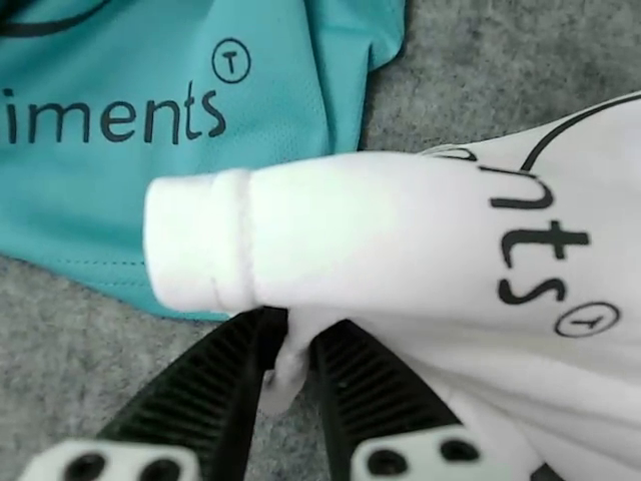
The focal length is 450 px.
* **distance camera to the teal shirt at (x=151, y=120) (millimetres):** 140
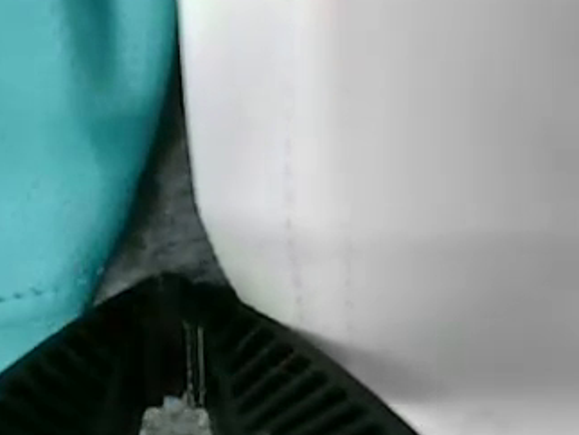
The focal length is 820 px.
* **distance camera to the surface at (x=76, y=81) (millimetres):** 96
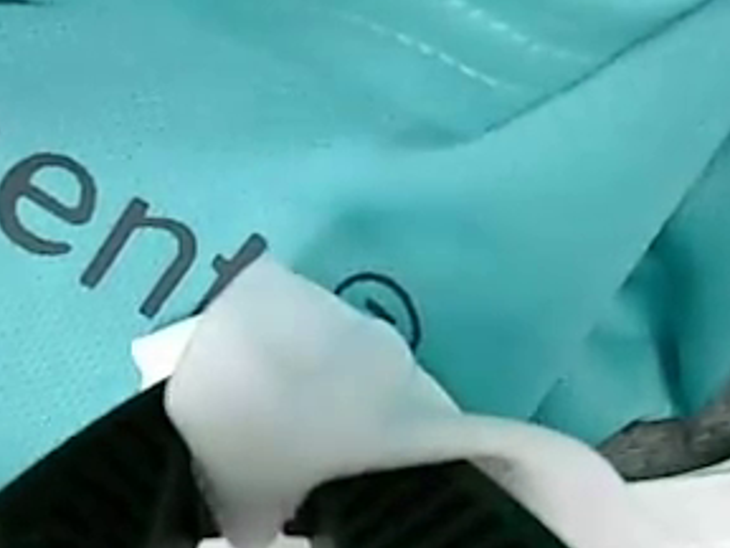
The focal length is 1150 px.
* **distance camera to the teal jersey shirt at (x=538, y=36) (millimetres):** 108
